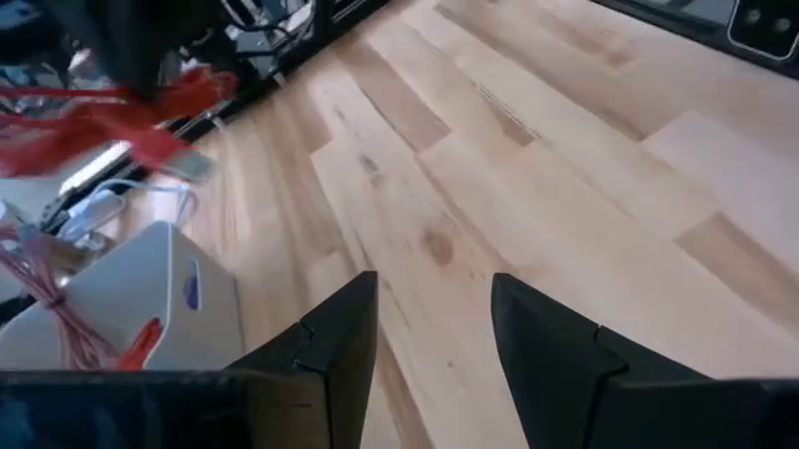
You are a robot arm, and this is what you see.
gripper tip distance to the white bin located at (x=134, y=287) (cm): 36.9
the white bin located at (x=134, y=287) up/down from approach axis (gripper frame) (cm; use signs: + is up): -12.3
